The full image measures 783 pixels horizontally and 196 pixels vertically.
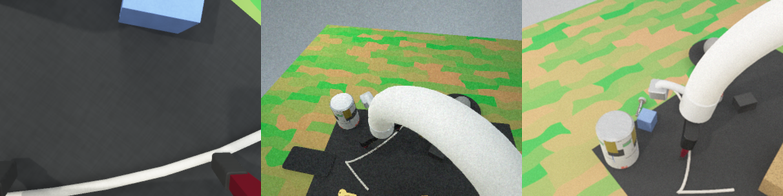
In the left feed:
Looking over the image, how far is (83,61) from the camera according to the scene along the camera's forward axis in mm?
138

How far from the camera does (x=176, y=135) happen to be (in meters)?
0.147

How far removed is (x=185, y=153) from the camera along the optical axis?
0.149 meters

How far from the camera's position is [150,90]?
0.469ft

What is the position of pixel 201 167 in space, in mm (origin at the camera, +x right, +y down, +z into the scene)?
(42, 40, 151)

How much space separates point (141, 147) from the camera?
0.480 ft

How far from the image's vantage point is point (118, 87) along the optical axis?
14.1 centimetres

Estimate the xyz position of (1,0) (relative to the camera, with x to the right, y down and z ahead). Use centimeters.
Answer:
(-6.9, -5.2, 13.0)

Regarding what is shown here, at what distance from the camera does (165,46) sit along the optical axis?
141 mm

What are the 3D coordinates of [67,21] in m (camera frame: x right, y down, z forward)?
(-0.034, -0.042, 0.134)

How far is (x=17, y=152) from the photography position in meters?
0.140

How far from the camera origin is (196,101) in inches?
5.76
